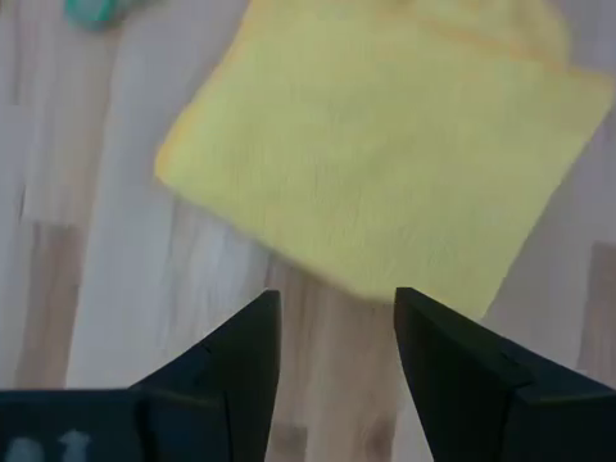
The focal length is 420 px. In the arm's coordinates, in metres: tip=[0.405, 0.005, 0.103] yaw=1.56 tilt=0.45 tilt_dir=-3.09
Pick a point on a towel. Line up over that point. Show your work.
Towel: at (383, 153)
Spot straight below the gripper: (324, 292)
Offset right in the image ≈ 0.027 m
Offset up in the image ≈ 0.066 m
Image right, in the arm's axes = (cos(yaw), sin(yaw)) = (cos(1.56), sin(1.56)) = (0.011, 1.000)
Image up, in the arm's axes = (-sin(yaw), cos(yaw)) = (-1.000, 0.011)
Move = offset right × image right + offset up × image up = 0.027 × (0.011, 1.000) + 0.066 × (-1.000, 0.011) = (-0.066, 0.028) m
Target = tip + move = (0.405, 0.005) + (-0.066, 0.028) = (0.339, 0.033) m
Distance to move = √((-0.066)² + 0.028²) = 0.072 m
Lined up before moving (within 0.02 m)? 0.072 ≥ 0.02, so no
